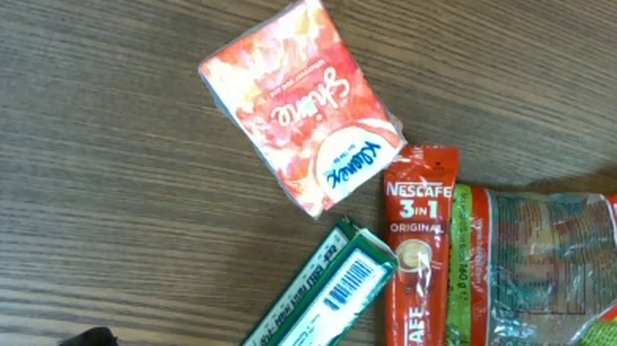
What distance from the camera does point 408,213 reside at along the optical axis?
0.234m

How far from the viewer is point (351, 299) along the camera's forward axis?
0.211 m

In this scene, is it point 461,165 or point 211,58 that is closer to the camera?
point 211,58

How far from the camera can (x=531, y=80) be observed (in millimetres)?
245

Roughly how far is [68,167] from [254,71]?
0.084 metres

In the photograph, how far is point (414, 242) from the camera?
0.776 ft

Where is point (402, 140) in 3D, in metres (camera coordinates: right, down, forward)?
(0.039, -0.013, 0.210)

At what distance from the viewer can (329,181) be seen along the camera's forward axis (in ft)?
0.664

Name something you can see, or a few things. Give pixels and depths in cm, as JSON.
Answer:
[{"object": "green snack bag", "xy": [614, 299], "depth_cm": 22.7}, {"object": "red tissue pack", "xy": [299, 103], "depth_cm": 19.5}, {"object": "small green box", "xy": [307, 331], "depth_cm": 21.0}, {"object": "coffee stick", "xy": [417, 291], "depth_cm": 24.0}]

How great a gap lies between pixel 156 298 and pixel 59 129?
79 millimetres

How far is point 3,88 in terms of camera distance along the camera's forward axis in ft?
0.668

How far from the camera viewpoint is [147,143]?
217mm

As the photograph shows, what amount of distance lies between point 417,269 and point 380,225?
1.08 inches

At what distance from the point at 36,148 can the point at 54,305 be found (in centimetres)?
6.5

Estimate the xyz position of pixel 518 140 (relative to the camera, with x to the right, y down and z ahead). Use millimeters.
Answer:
(108, -17, 250)

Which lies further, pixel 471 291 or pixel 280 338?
pixel 471 291

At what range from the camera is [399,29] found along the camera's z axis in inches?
8.97

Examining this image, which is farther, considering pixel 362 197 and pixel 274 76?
pixel 362 197
